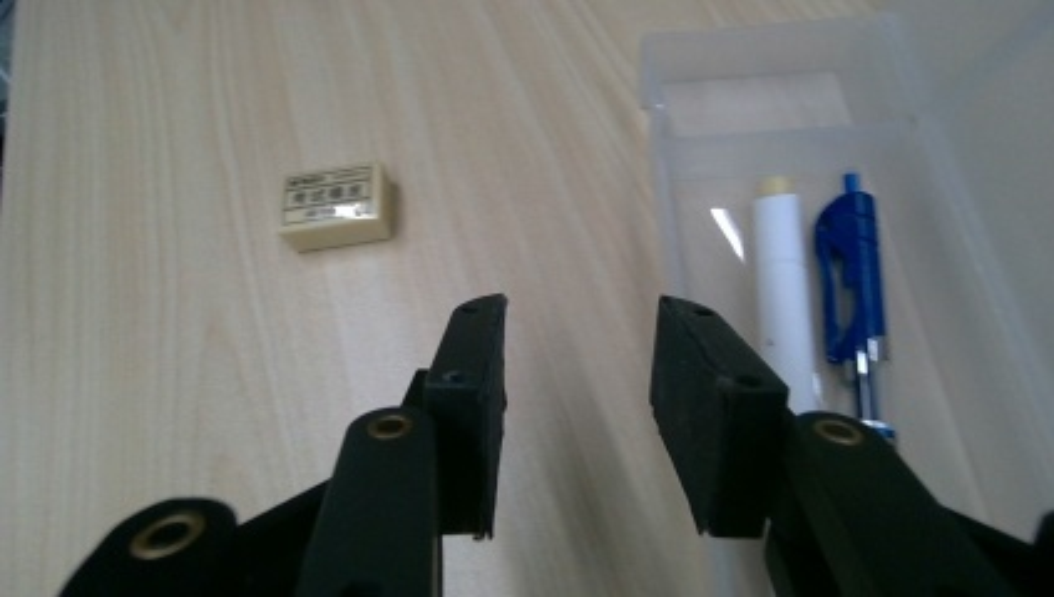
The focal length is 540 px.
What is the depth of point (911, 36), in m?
0.16
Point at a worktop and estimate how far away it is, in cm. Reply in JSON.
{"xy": [147, 374], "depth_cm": 16.0}
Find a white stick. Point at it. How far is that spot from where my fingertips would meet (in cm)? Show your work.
Where the fingertips would meet: pixel (569, 330), depth ≈ 11.2 cm
White stick: pixel (781, 287), depth ≈ 14.2 cm
Forward = object depth − fingertip depth = 14.2 − 11.2 = 3.0 cm
Right of the fingertips ≈ 5.9 cm
Down from the fingertips ≈ -0.9 cm
Total distance = √(forward² + right² + down²) = √(3.0² + 5.9² + (-0.9)²) = 6.7 cm
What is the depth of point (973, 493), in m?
0.13
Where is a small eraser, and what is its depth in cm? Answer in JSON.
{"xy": [336, 207], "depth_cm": 16.3}
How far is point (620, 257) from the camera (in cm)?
16.3
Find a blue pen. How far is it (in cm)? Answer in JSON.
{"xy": [851, 272], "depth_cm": 14.4}
